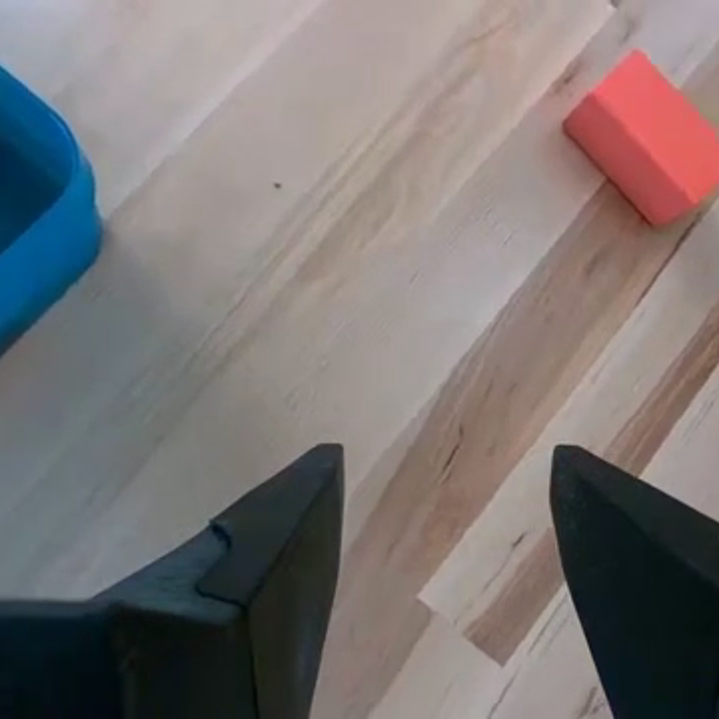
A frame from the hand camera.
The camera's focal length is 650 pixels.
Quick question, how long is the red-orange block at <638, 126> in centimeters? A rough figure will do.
6
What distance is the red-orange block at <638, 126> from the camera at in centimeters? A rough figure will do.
25
